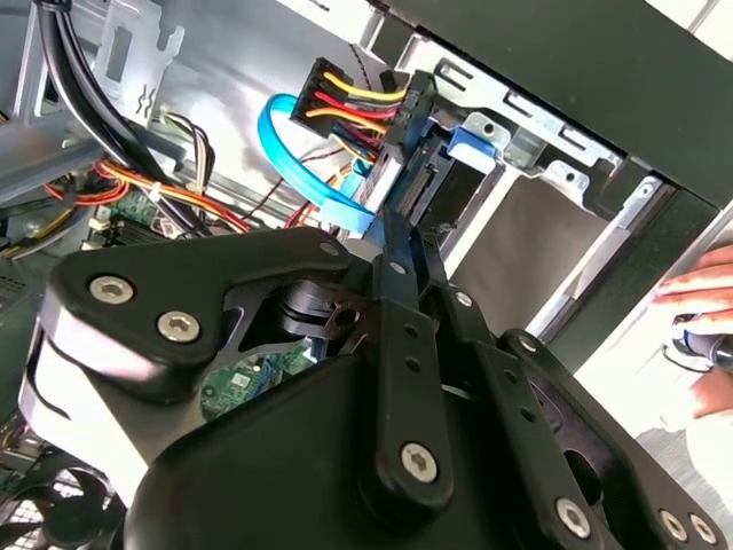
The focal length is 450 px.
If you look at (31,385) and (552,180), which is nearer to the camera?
(31,385)

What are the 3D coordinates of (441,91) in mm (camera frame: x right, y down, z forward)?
(24, -57, 141)

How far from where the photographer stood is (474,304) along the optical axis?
0.126 metres

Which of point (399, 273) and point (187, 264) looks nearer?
point (187, 264)

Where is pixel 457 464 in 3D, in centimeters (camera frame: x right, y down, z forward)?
(1.5, 3.2, 7.5)

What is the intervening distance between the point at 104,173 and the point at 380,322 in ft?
0.679

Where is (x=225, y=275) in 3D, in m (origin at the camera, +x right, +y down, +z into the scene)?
(-0.027, 0.001, 0.087)

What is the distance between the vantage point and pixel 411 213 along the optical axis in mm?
177

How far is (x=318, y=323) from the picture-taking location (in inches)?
4.41

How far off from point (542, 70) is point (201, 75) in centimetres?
23.6

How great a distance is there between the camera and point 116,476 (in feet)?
0.216

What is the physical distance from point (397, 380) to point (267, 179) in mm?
273

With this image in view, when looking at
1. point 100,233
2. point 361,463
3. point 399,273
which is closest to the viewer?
point 361,463

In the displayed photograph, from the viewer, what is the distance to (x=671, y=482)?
0.088m

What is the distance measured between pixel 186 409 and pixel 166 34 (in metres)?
0.228

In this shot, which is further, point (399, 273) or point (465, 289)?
point (465, 289)

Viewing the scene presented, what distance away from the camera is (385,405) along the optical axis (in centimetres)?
7.1

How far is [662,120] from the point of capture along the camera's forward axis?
0.141 m

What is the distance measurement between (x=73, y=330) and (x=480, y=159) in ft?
0.434

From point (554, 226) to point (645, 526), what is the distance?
17.3 cm

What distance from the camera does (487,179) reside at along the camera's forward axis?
0.171 metres

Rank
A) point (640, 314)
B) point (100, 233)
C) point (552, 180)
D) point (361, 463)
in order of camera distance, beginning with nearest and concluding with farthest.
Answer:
point (361, 463)
point (552, 180)
point (100, 233)
point (640, 314)

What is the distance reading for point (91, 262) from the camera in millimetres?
73
